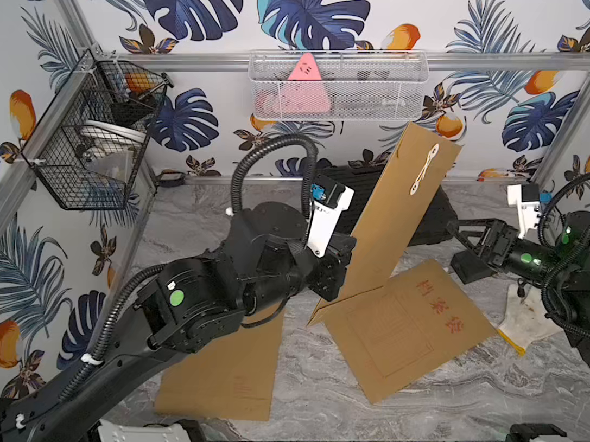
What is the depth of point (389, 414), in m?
0.826
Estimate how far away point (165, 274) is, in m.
0.402
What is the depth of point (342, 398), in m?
0.846
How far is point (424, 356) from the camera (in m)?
0.903
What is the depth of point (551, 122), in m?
1.115
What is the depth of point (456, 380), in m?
0.871
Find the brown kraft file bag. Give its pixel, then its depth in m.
(235, 380), 0.861 m
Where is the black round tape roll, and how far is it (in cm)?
(167, 178), 122.0 cm
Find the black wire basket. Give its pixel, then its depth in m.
(116, 106), 0.992 m
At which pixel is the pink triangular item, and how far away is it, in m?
(305, 79), 0.915 m
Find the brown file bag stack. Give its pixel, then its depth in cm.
(389, 334), 93.6 cm
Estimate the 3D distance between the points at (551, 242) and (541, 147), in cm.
28.5
